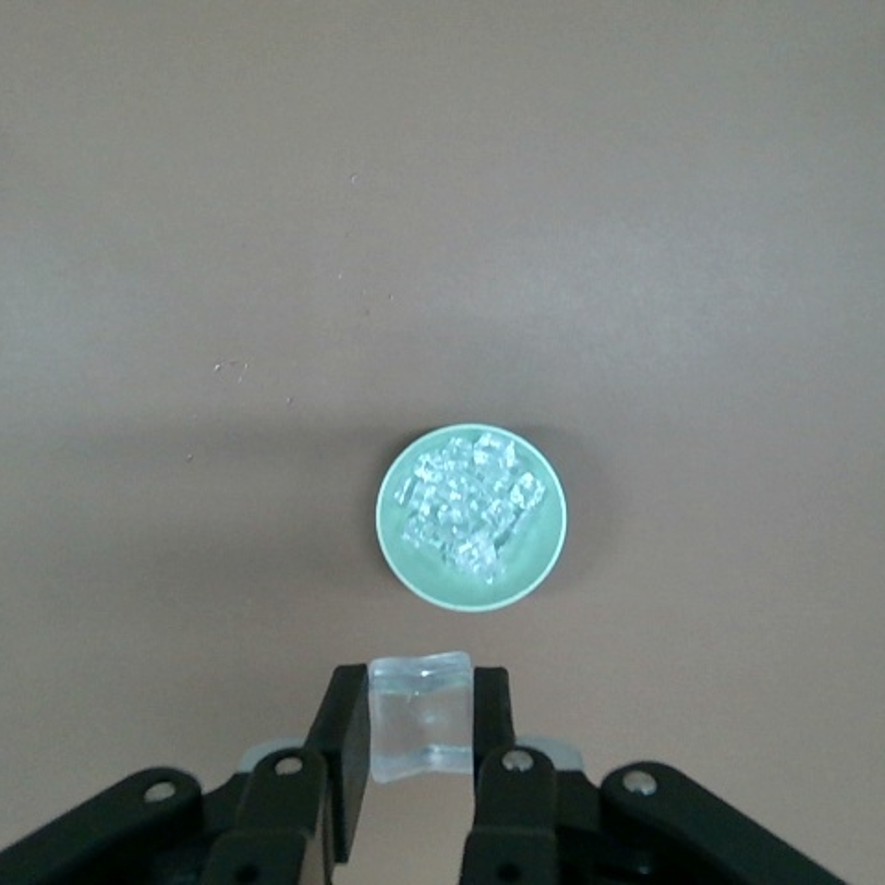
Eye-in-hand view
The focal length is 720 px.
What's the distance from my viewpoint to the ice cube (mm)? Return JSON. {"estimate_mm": 152}
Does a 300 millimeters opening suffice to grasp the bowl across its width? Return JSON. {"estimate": true}
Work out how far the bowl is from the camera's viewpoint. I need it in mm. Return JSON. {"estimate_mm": 533}
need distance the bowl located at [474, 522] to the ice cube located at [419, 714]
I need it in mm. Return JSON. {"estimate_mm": 381}
